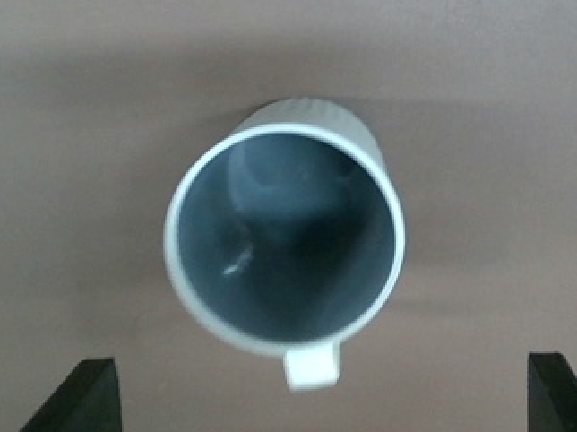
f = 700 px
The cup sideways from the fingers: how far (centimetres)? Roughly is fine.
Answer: I need to move sideways to line up with the cup, and the move is 3 cm to the left.
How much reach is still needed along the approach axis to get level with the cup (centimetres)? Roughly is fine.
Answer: In the pointing direction, the distance still to close between the jaws and the cup is 17 cm.
